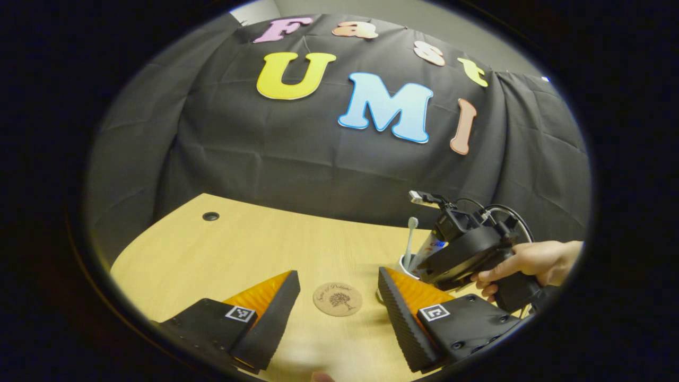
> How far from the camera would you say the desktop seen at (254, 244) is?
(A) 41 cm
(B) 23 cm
A
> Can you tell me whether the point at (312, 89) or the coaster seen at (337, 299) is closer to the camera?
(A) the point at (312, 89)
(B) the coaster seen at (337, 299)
B
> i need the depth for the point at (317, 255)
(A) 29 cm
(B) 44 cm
B
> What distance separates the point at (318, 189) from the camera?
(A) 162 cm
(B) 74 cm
B
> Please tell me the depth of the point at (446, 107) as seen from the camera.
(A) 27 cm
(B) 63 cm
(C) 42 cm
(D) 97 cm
B
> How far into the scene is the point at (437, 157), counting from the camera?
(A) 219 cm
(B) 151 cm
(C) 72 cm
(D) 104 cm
C
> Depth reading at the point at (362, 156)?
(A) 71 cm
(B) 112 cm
A
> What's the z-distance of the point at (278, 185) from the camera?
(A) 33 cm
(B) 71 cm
B
